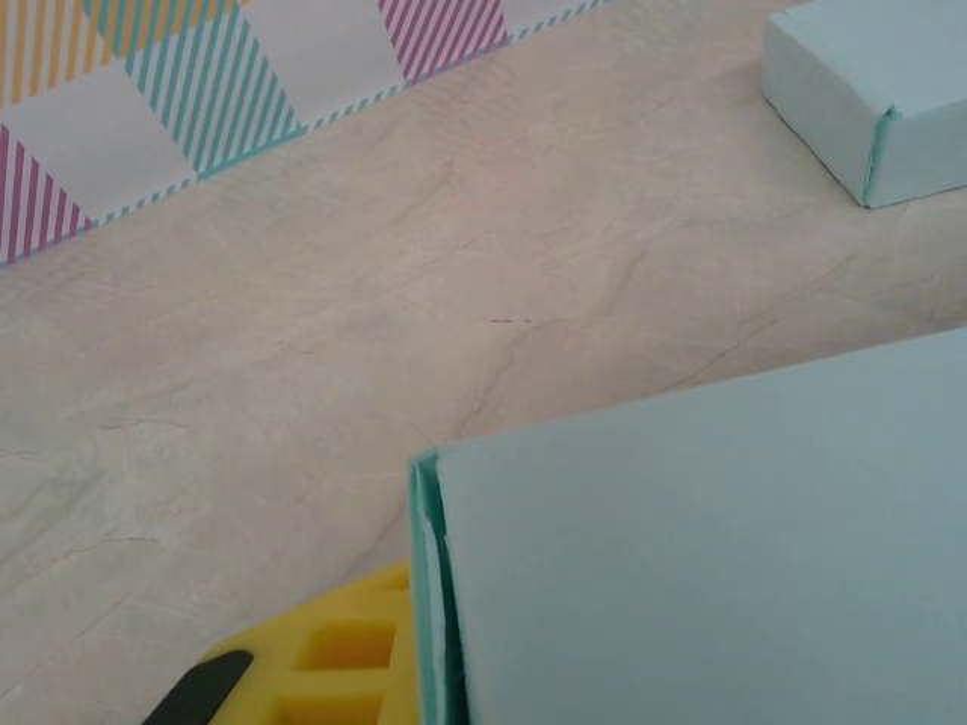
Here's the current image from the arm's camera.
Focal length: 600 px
Q1. If the camera turned away from the teal box at (x=865, y=76) by mistake, from which edge of the view would the teal box at (x=865, y=76) leave, right or left?
A1. right

Q2. If the camera wanted to lean toward the paper box at (x=730, y=552), which way would it lean, left or right?
A2. right

